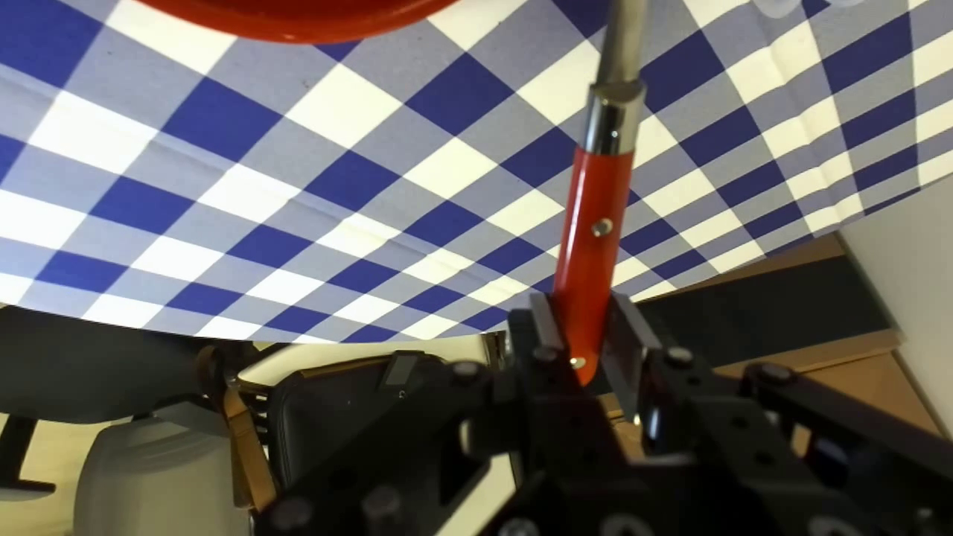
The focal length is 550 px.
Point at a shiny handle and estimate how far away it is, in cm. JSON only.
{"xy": [600, 170], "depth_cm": 13.1}
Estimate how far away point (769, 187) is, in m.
0.430
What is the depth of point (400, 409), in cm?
10.6
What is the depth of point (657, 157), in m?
0.369
